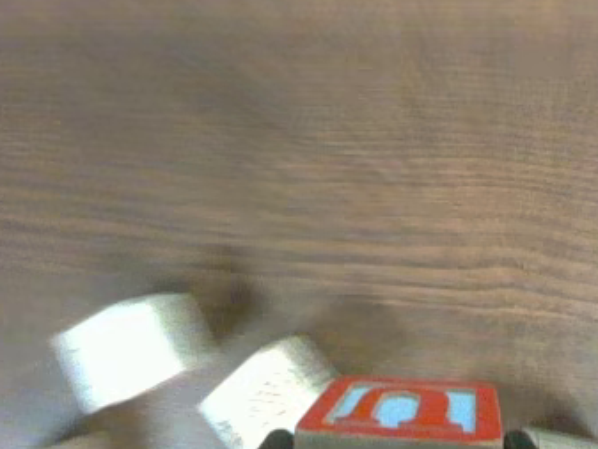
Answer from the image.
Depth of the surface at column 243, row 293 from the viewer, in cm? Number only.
24.9
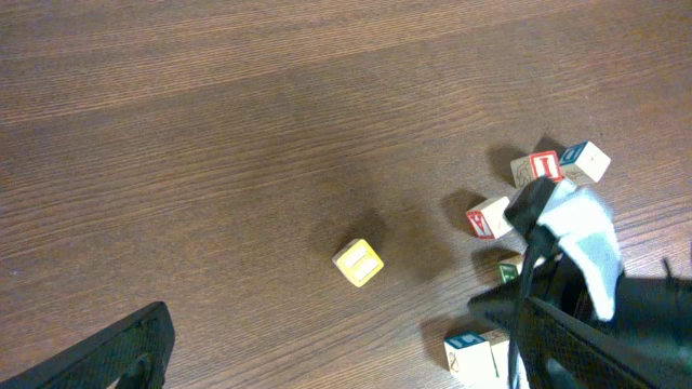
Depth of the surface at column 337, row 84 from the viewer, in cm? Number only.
34.2
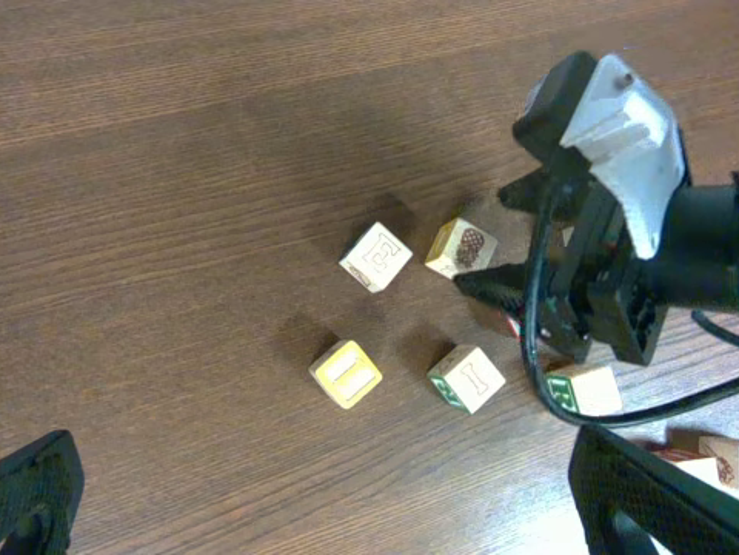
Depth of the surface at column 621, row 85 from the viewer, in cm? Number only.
19.9
